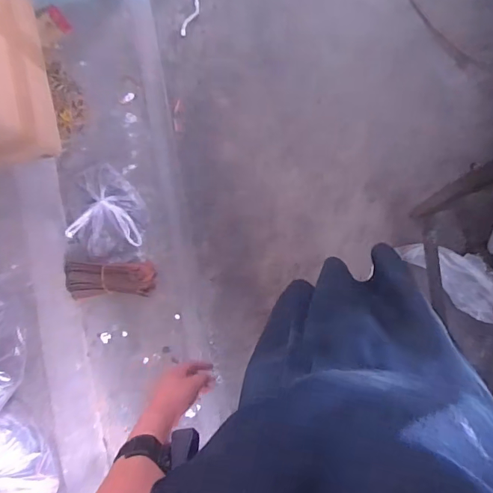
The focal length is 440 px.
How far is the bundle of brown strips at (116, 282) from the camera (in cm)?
115.1
